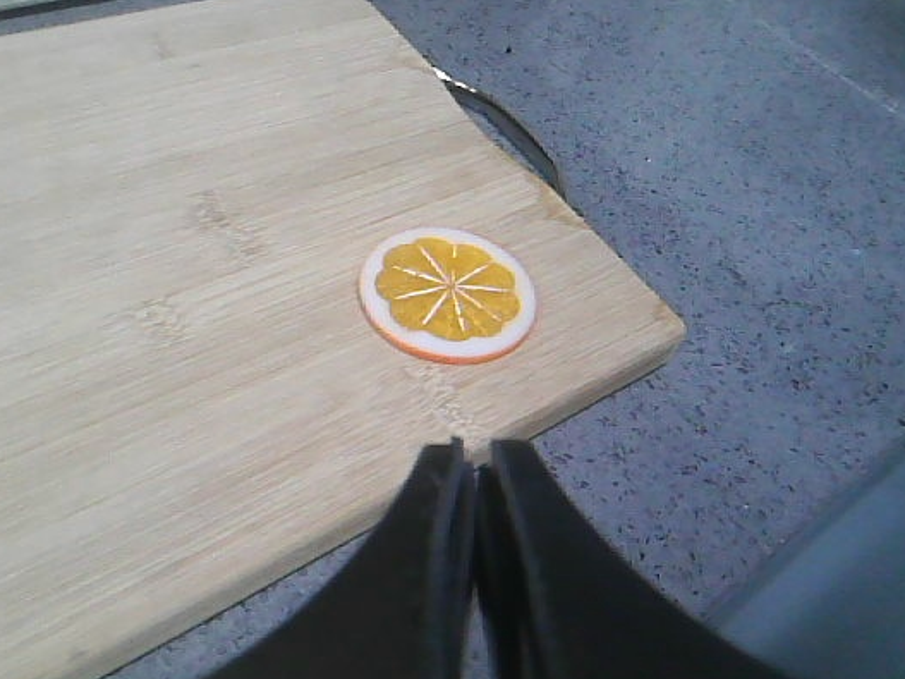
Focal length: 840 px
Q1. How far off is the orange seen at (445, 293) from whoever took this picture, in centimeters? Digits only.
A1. 27.3

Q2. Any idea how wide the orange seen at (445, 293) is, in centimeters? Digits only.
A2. 5.8

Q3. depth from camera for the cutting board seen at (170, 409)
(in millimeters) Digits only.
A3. 234

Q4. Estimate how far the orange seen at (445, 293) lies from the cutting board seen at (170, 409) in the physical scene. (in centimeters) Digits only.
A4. 9.0

